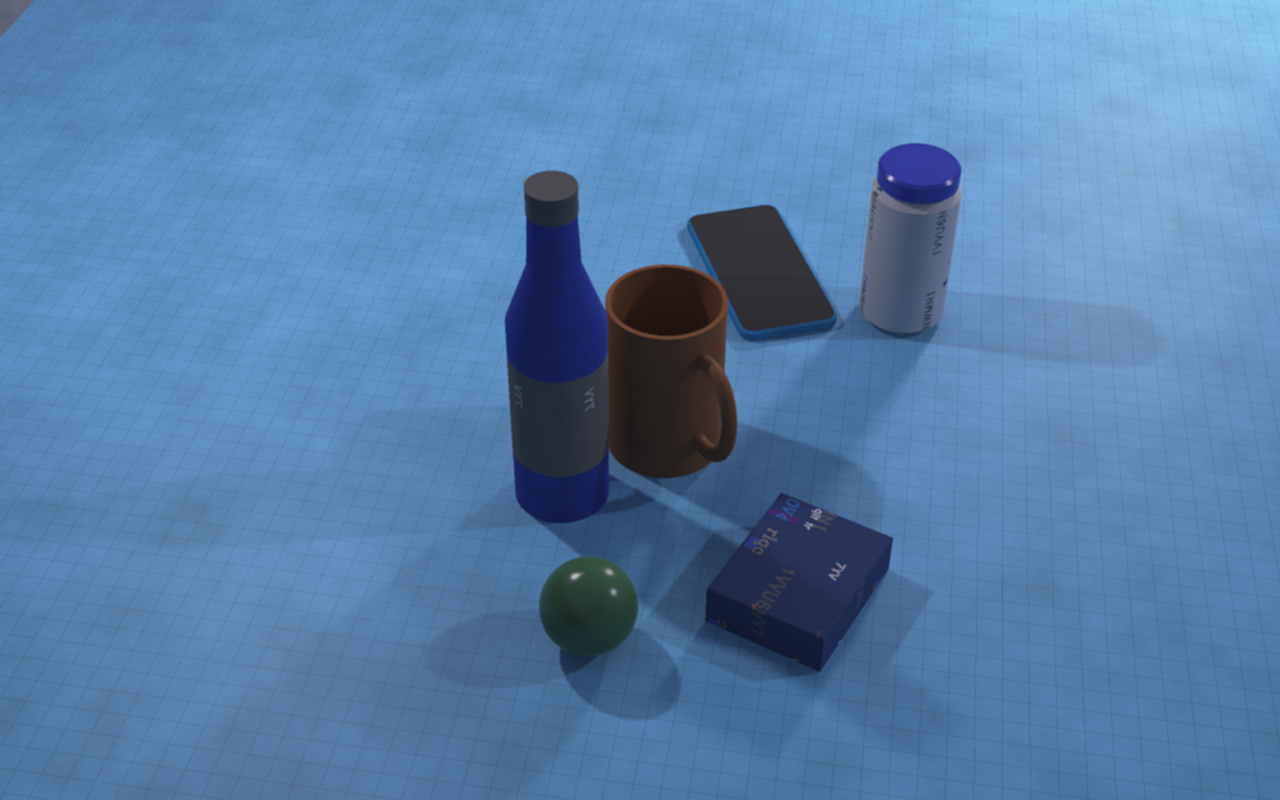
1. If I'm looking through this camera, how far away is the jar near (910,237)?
About 113.8 cm.
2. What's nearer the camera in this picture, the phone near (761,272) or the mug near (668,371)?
The mug.
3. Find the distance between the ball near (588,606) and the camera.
About 93.8 cm.
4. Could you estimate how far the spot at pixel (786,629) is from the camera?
About 96.0 cm.
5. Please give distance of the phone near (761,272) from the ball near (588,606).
About 38.5 cm.
